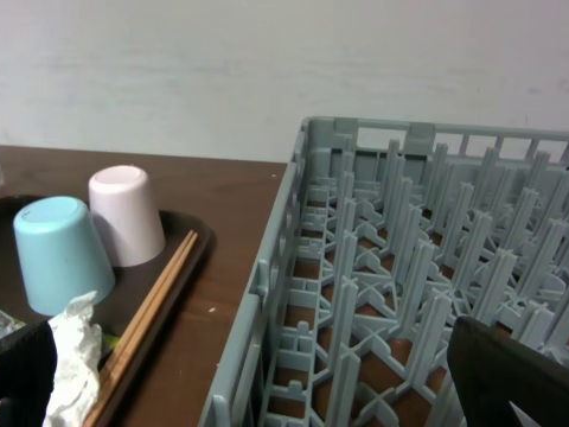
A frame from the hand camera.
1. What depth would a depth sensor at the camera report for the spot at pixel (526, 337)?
262 millimetres
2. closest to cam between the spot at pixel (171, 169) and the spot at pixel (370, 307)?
The spot at pixel (370, 307)
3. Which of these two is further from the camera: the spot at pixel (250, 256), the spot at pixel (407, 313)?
The spot at pixel (250, 256)
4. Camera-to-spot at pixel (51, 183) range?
527 millimetres
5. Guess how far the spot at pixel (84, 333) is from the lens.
257 millimetres
